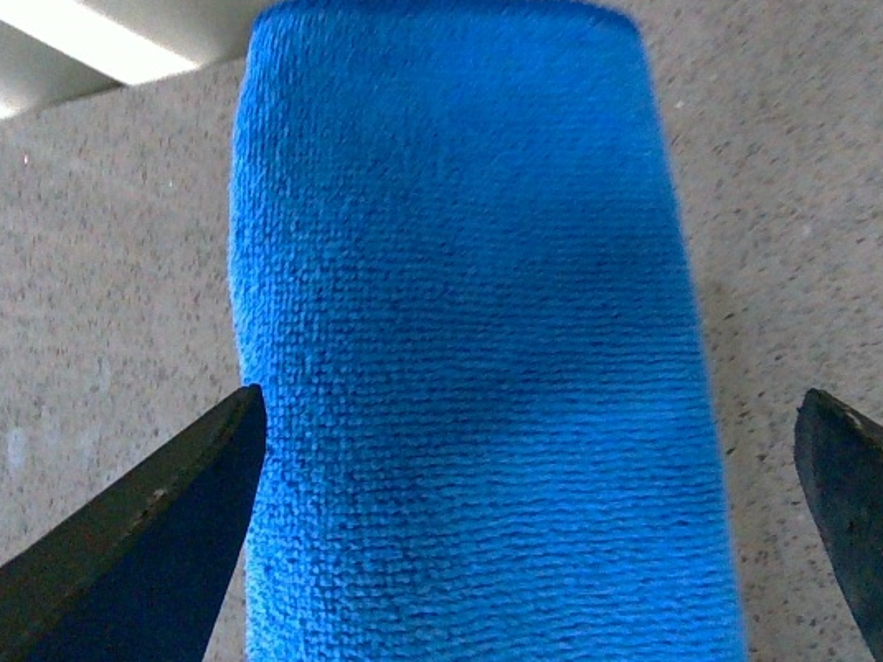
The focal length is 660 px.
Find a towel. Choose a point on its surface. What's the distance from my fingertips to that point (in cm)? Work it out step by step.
Where the fingertips would meet: pixel (520, 414), depth ≈ 10.2 cm
Towel: pixel (466, 365), depth ≈ 13.6 cm
Forward = object depth − fingertip depth = 13.6 − 10.2 = 3.4 cm
Right of the fingertips ≈ -0.8 cm
Down from the fingertips ≈ -0.3 cm
Distance = √(forward² + right² + down²) = √(3.4² + (-0.8)² + (-0.3)²) = 3.5 cm
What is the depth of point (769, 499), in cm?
24.0
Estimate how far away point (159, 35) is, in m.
0.350
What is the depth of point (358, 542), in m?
0.124
